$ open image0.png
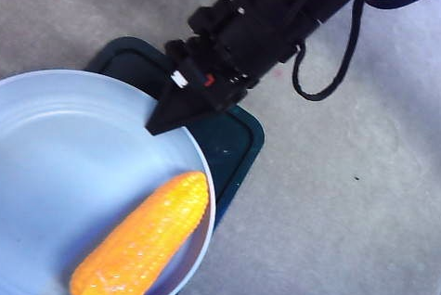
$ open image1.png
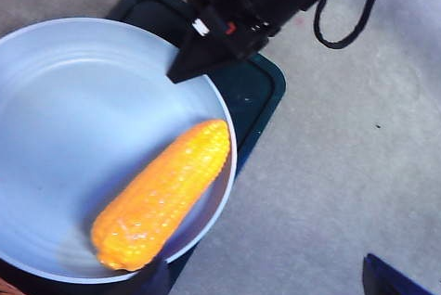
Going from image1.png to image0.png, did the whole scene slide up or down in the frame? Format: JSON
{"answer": "down"}
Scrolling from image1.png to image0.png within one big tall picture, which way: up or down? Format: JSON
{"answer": "up"}
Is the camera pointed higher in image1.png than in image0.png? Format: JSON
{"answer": "no"}
